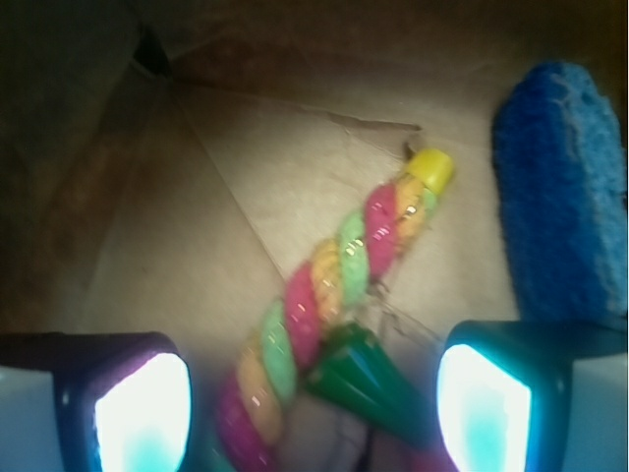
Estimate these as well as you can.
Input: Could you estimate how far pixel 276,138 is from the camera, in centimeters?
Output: 10.8 cm.
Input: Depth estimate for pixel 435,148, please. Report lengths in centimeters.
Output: 10.4 cm.
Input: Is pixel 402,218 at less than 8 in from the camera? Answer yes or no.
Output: Yes.
